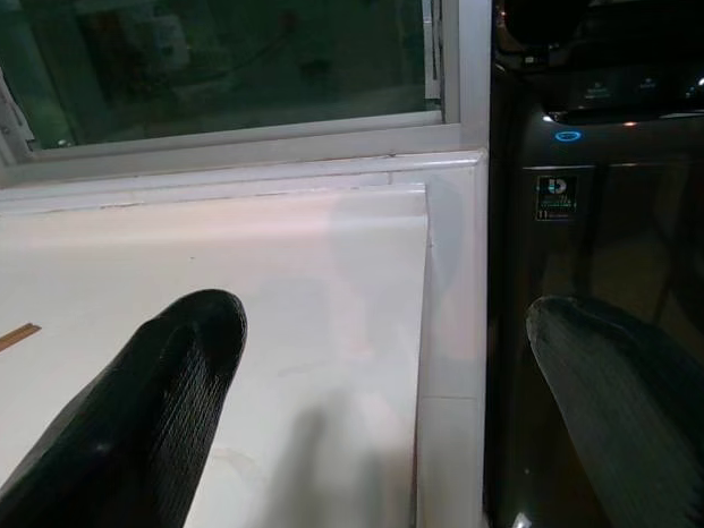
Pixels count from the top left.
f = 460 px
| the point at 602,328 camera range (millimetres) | 77 |
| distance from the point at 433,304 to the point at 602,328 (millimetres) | 404 |
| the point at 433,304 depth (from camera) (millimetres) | 477 |
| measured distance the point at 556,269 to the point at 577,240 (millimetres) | 43 |
